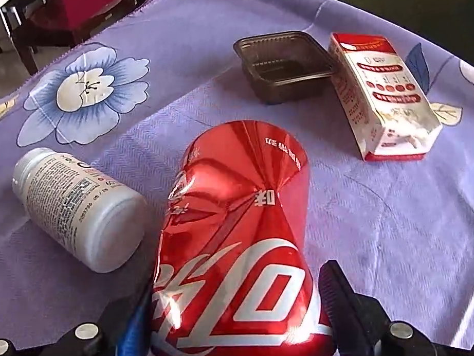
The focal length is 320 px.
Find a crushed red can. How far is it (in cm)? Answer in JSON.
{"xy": [240, 325], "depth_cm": 7.5}
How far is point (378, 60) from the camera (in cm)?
21.6
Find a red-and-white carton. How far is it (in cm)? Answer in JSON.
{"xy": [394, 123], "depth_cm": 17.4}
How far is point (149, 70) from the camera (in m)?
0.27
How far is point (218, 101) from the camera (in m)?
0.24
